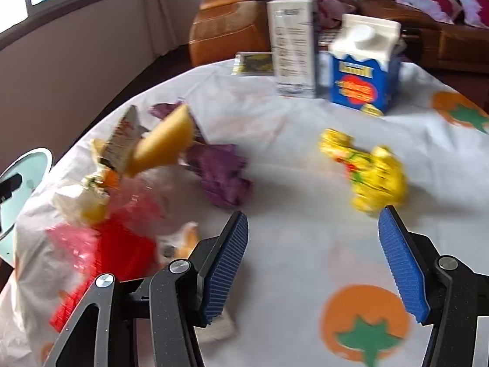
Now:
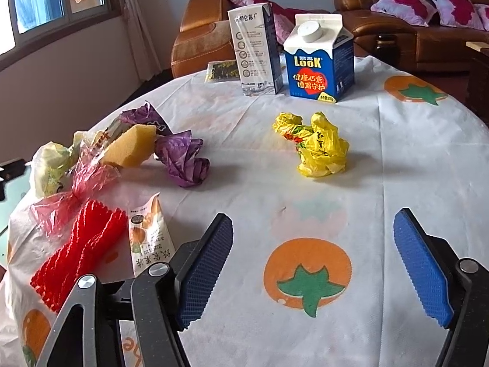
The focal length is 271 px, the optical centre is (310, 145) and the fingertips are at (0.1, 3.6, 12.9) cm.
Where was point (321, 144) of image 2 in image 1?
[383, 180]
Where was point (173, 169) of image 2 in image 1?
[211, 186]
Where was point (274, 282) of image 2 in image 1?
[332, 334]
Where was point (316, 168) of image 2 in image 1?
[373, 204]
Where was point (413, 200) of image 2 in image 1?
[468, 246]
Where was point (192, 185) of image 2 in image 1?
[232, 207]
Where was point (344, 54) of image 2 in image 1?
[395, 64]
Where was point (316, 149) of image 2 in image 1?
[375, 184]
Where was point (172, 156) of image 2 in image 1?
[211, 170]
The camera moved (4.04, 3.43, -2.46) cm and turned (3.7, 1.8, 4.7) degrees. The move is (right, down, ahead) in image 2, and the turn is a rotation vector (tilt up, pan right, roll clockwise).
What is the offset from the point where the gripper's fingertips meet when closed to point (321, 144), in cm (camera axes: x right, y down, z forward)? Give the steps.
In image 1: (383, 180)
Lens distortion: small
With the camera's turn undone = (383, 180) rotated by (-3.7, -1.8, -4.7) degrees = (378, 192)
Disparity in x = 378 - 321 = 57 px
Pixels from centre = 378 - 310 = 68 px
Depth = (focal length * move right - pixels from centre * move ahead) / disparity = (271 * 4.04 - 68 * (-2.46)) / 57 = (1094.84 - (-167.28)) / 57 = 1262.12 / 57 = 22.1 cm
Right of the camera = (x - centre x) * depth / focal length = (321 - 310) * 22.1 / 271 = 0.9 cm
Down from the camera = (y - centre y) * depth / focal length = (144 - 145) * 22.1 / 271 = -0.1 cm
From the fingertips = (right, down, depth) - fingertips = (0.9, -0.1, 22.1) - (0.1, 3.6, 12.9) = (0.8, -3.7, 9.2) cm
Between the fingers? no
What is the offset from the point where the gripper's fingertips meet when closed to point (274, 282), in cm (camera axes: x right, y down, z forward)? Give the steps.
In image 1: (332, 334)
Lens distortion: too large to triangulate
Depth: about 14.7 cm
Right of the camera: about -2.2 cm
Down from the camera: about 8.3 cm
From the fingertips = (right, down, depth) - fingertips = (-2.2, 8.3, 14.7) - (0.1, 3.6, 12.9) = (-2.3, 4.7, 1.8) cm
Between the fingers? no
